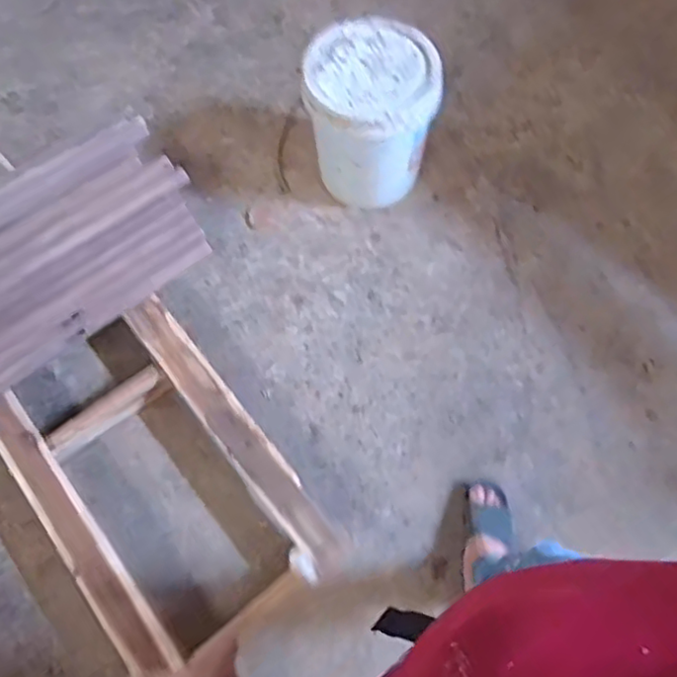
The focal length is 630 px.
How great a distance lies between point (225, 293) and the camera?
155.8 cm

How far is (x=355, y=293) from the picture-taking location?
1533mm

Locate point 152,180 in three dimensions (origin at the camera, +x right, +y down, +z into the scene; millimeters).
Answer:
(-441, -375, 1495)

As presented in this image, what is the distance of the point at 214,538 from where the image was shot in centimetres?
133.4

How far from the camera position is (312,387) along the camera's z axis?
1437mm

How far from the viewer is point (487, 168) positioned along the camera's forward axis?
1.670 meters

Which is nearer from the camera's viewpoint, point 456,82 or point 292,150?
point 292,150

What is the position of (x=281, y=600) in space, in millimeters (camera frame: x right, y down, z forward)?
(-117, 535, 1292)

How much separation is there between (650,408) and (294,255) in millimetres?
903

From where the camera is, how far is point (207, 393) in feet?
4.348

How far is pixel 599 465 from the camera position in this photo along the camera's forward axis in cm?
128.6

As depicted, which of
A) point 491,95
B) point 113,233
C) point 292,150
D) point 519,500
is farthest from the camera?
point 491,95

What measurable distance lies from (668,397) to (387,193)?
809 mm

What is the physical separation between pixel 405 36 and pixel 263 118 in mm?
479

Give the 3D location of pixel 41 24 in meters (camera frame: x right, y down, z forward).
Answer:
(-0.923, -0.975, 1.957)

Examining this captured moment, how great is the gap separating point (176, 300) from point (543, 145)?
40.32 inches

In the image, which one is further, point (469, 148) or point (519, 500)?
point (469, 148)

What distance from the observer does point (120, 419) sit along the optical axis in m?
1.389

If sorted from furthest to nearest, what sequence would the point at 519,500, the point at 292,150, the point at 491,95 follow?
the point at 491,95, the point at 292,150, the point at 519,500

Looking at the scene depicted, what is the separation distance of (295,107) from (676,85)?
1.092 metres

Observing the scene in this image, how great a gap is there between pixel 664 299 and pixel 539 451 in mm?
496

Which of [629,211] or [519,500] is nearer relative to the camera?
[519,500]

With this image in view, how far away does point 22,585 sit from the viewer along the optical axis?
1.293 m
